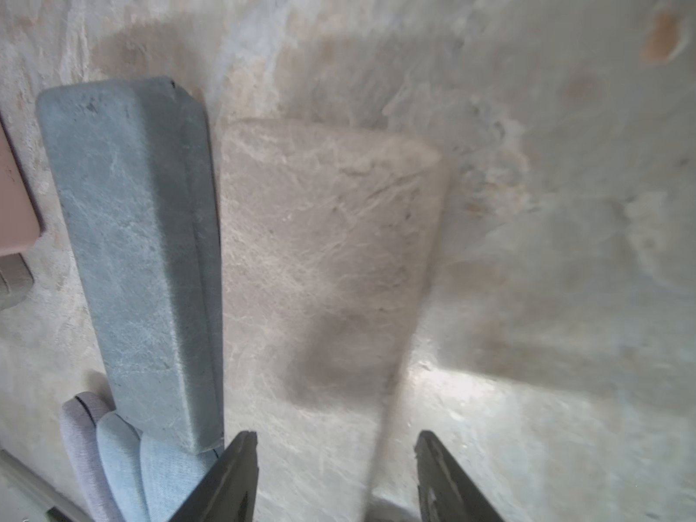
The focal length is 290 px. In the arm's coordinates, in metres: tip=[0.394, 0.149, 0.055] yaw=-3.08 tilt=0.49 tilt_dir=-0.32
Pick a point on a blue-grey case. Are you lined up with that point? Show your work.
Blue-grey case: pixel (141, 253)
Going straight down, the gripper lands at: (346, 423)
Error right in the image ≈ -0.098 m
Error up in the image ≈ 0.046 m
Image right, in the arm's axes = (cos(yaw), sin(yaw)) = (cos(-3.08), sin(-3.08)) = (-0.998, -0.062)
Image up, in the arm's axes = (-sin(yaw), cos(yaw)) = (0.062, -0.998)
Move = error right · image right + error up · image up = -0.098 · (-0.998, -0.062) + 0.046 · (0.062, -0.998) = (0.101, -0.040) m
New position = tip + move = (0.394, 0.149) + (0.101, -0.040) = (0.495, 0.109) m
Length of the move = √(0.101² + (-0.040)²) = 0.109 m
Lined up (within 0.02 m)? 0.109 ≥ 0.02, so no
